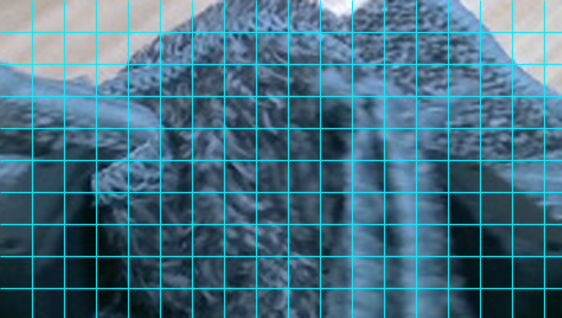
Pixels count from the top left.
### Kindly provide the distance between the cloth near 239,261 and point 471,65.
0.071 m

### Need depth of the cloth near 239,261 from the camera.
0.092 m

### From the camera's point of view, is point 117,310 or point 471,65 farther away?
point 471,65

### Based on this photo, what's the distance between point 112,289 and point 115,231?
0.010 m

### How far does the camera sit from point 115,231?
0.090 m

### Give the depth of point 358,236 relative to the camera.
0.090 m

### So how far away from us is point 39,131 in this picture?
0.102 m

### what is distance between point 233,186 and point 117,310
0.027 m

